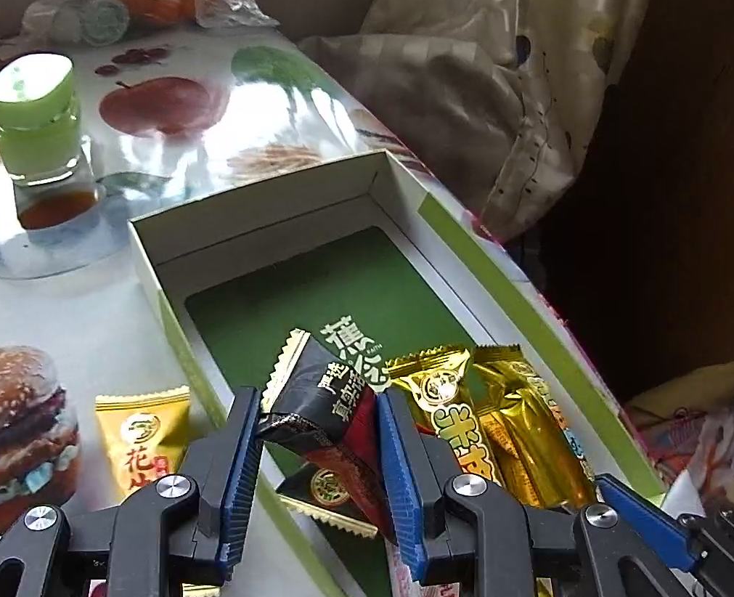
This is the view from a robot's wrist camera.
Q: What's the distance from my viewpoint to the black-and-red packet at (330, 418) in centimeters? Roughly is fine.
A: 11 cm.
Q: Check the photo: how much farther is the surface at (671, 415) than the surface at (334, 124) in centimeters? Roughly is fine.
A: 40 cm.
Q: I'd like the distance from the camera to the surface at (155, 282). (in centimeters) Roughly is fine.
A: 15 cm.
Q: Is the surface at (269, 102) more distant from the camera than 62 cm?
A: Nope.
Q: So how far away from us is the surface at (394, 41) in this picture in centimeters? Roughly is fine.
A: 52 cm.
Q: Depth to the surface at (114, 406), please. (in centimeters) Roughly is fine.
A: 15 cm.
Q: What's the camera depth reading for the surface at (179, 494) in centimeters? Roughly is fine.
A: 7 cm.
